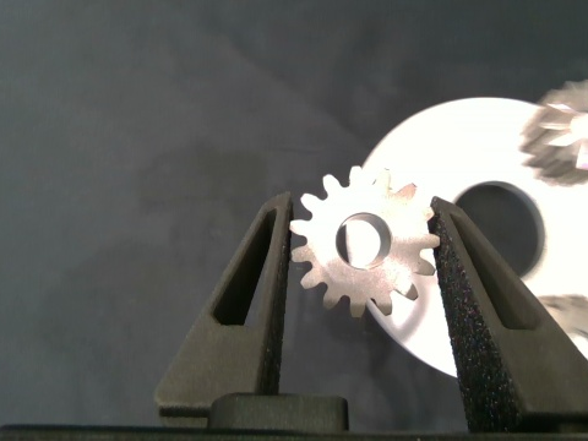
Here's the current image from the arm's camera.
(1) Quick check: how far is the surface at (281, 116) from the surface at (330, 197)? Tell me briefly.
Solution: Straight line: 4.7in.
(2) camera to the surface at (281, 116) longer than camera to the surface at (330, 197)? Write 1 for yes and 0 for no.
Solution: 1
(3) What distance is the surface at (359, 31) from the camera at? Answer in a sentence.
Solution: It's 8.7in away.
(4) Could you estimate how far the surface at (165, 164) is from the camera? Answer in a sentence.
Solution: It's 8.5in away.
